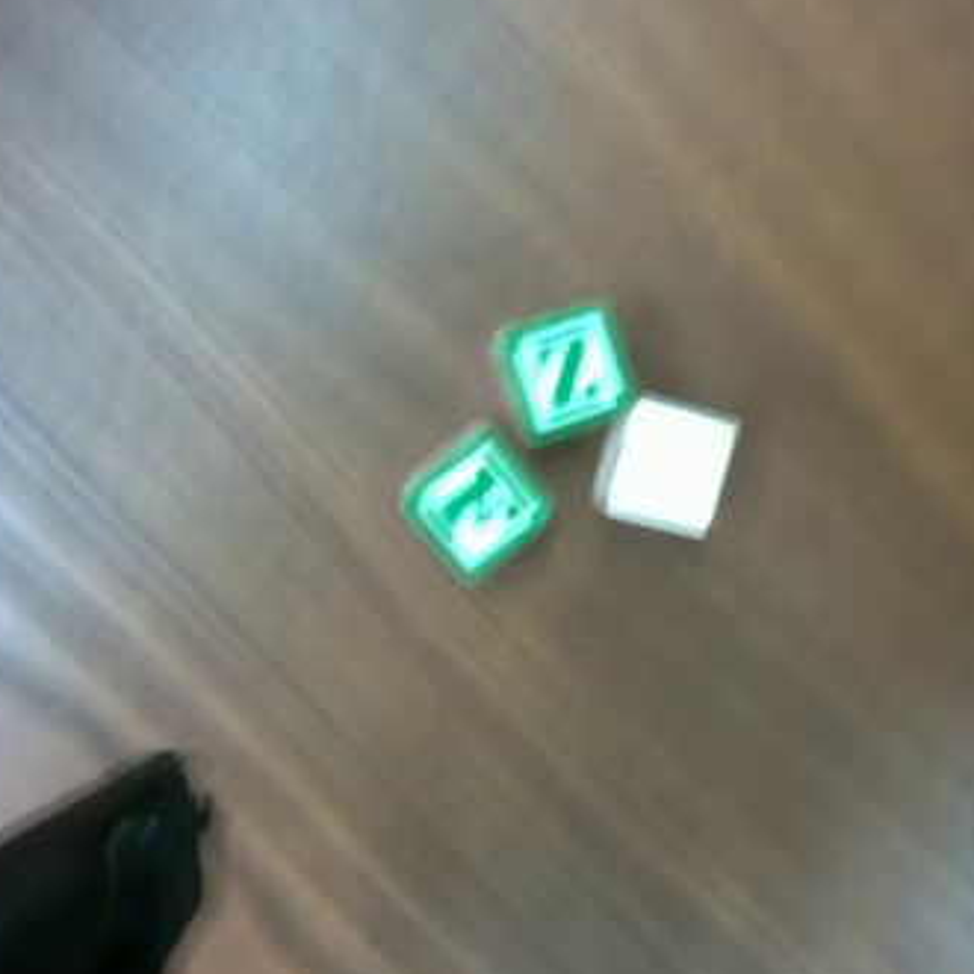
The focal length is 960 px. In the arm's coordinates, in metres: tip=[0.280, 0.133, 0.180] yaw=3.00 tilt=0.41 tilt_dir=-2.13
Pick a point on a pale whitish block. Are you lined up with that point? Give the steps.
Pale whitish block: pixel (671, 441)
Going straight down, the gripper lands at: (505, 542)
Gap right in the picture ≈ 0.045 m
Gap up in the picture ≈ 0.027 m
Picture right, in the arm's axes = (cos(yaw), sin(yaw)) = (cos(3.00), sin(3.00)) = (-0.990, 0.141)
Picture up, in the arm's axes = (-sin(yaw), cos(yaw)) = (-0.141, -0.990)
Move = gap right × picture right + gap up × picture up = 0.045 × (-0.990, 0.141) + 0.027 × (-0.141, -0.990) = (-0.048, -0.020) m
Target = tip + move = (0.280, 0.133) + (-0.048, -0.020) = (0.232, 0.113) m
Length of the move = √((-0.048)² + (-0.020)²) = 0.052 m
Lined up (within 0.02 m)? 0.052 ≥ 0.02, so no
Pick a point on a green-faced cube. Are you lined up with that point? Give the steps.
Green-faced cube: pixel (476, 503)
Going straight down, the gripper lands at: (505, 542)
Gap right in the picture ≈ -0.007 m
Gap up in the picture ≈ 0.010 m
Picture right, in the arm's axes = (cos(yaw), sin(yaw)) = (cos(3.00), sin(3.00)) = (-0.990, 0.141)
Picture up, in the arm's axes = (-sin(yaw), cos(yaw)) = (-0.141, -0.990)
Move = gap right × picture right + gap up × picture up = -0.007 × (-0.990, 0.141) + 0.010 × (-0.141, -0.990) = (0.006, -0.011) m
Target = tip + move = (0.280, 0.133) + (0.006, -0.011) = (0.286, 0.122) m
Length of the move = √(0.006² + (-0.011)²) = 0.013 m
Lined up (within 0.02 m)? 0.013 < 0.02, so yes
